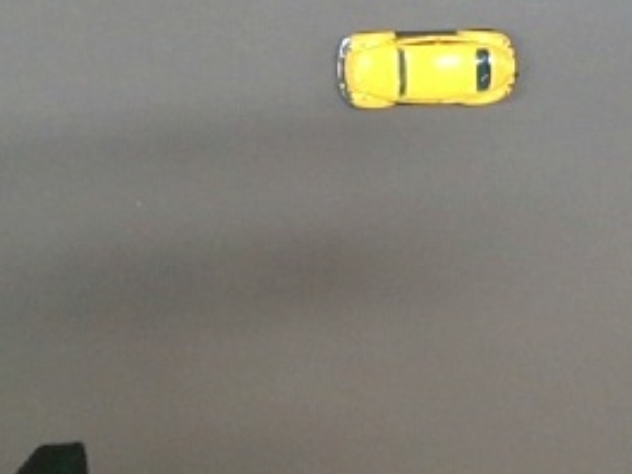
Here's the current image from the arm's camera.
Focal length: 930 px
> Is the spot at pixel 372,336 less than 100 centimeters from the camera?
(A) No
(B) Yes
(B) Yes
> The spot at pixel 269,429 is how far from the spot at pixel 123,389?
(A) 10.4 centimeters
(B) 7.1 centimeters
(A) 10.4 centimeters
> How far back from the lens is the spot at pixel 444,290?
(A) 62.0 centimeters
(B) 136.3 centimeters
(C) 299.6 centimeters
(A) 62.0 centimeters
